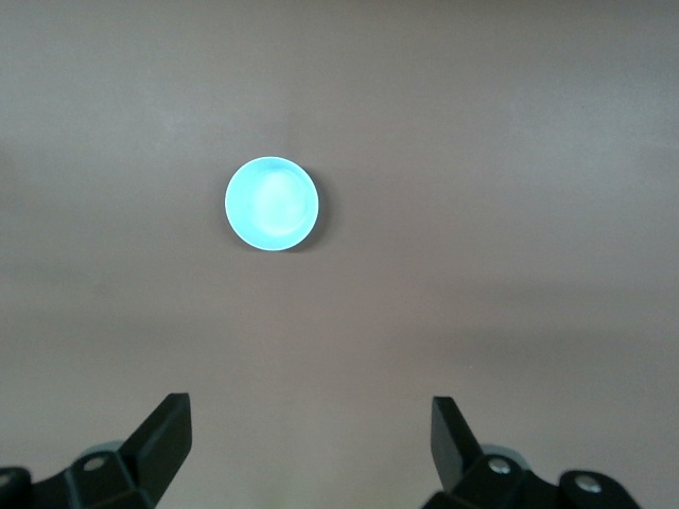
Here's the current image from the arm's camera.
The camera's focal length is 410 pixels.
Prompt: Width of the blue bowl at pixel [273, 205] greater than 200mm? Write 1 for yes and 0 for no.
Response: 0

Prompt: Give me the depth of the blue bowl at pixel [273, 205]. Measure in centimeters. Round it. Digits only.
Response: 56

